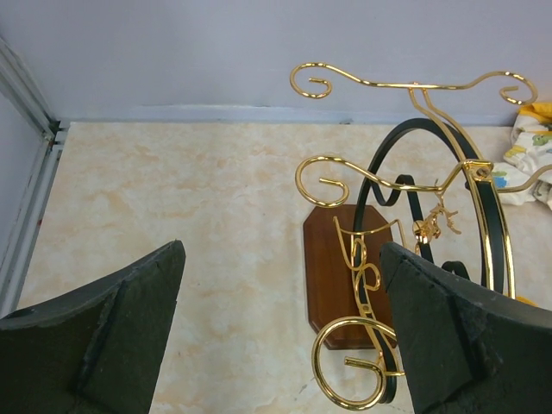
In this photo, of the spot at x=416, y=372 and the spot at x=45, y=60, the more distant one is the spot at x=45, y=60.
In this photo, of the spot at x=405, y=101 and the spot at x=305, y=221, the more distant one is the spot at x=405, y=101.
In this photo, of the spot at x=54, y=328 and the spot at x=50, y=221, the more distant one is the spot at x=50, y=221.
The distance between the camera and the spot at x=504, y=67 comes out to 58.3 centimeters.
